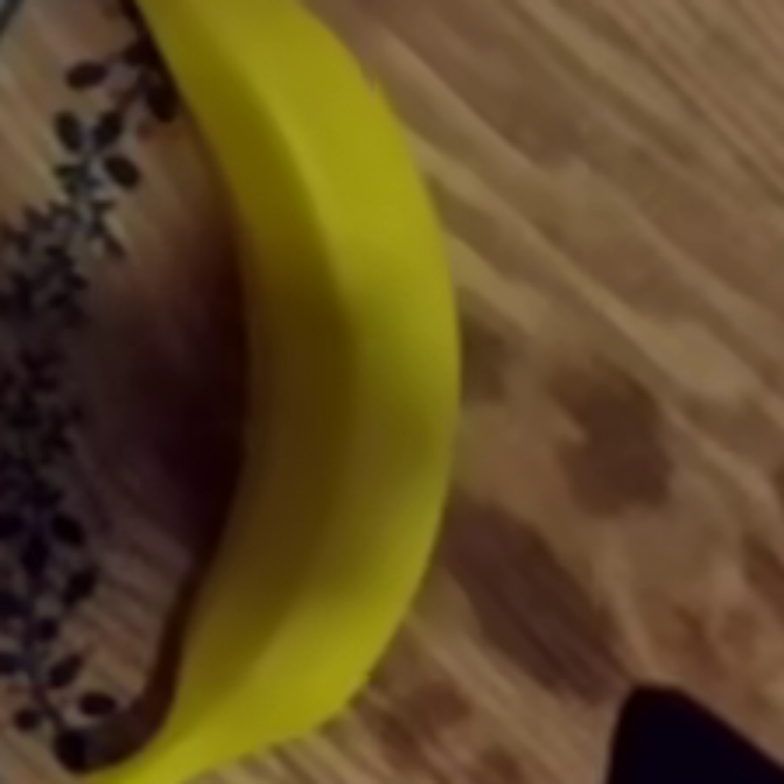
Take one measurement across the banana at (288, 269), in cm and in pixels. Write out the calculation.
Actual size ≈ 12.3 cm
Endpoints: (266, 747), (301, 6)
Size in the image = √((301 - 266)² + (747 - 6)²) = 742 px
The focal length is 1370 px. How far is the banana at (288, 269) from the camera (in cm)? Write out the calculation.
Distance from the camera = focal length · actual size / size in the image = 1370 · 12.3 / 742 = 22.7 cm
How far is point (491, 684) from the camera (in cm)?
27.3
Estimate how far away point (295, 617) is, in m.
0.223
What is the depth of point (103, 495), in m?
0.235
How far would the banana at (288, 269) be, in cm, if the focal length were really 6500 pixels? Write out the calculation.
Distance from the camera = focal length · actual size / size in the image = 6500 · 12.3 / 742 = 107.7 cm
